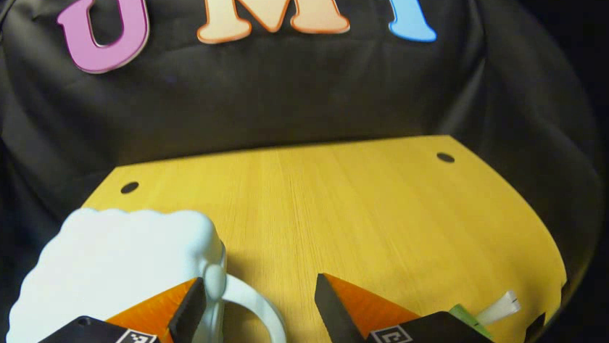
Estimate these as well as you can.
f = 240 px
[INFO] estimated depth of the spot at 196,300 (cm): 11.1
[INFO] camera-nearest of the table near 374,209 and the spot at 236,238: spot at 236,238
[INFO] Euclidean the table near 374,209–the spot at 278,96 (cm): 37.0
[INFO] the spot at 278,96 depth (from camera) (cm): 54.8
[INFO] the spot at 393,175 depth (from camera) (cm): 54.3
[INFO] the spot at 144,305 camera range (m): 0.082
